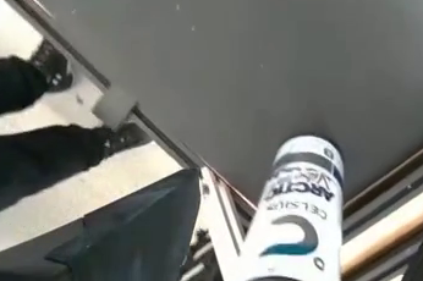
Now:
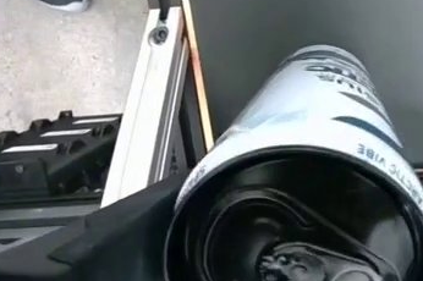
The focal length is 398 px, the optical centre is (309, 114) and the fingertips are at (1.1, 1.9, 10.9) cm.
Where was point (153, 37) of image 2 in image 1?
[204, 192]
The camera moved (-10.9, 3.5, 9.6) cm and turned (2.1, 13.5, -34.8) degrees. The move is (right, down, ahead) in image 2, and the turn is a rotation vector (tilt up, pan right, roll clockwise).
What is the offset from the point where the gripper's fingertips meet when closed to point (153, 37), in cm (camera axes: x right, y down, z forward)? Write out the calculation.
In image 1: (204, 192)
Lens distortion: small
Corrected for the turn = (204, 192) rotated by (-2.1, -13.5, 34.8) degrees = (65, 103)
Shift in x = 65 − 153 = -88 px
Pixels from centre = 65 − 309 = -244 px
Depth = (focal length × move right − pixels from centre × move ahead) ÷ shift = (398 × (-10.9) − (-244) × 9.6) ÷ (-88) = (-4338.2 − (-2342.4)) ÷ (-88) = -1995.8 ÷ (-88) = 22.7 cm
Right of the camera = (x − centre x) × depth ÷ focal length = (153 − 309) × 22.7 ÷ 398 = -8.9 cm
Down from the camera = (y − centre y) × depth ÷ focal length = (37 − 114) × 22.7 ÷ 398 = -4.4 cm
From the fingertips = (right, down, depth) − fingertips = (-8.9, -4.4, 22.7) − (1.1, 1.9, 10.9) = (-10.0, -6.3, 11.8) cm
Between the fingers? no
